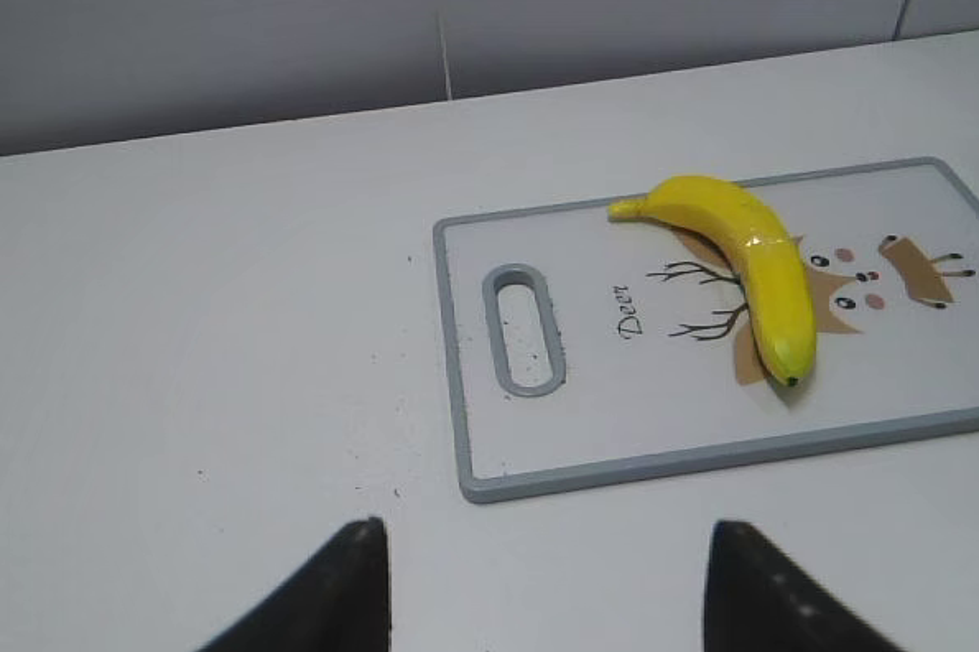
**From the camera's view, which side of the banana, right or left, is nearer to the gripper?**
left

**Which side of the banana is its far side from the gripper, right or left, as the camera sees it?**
right

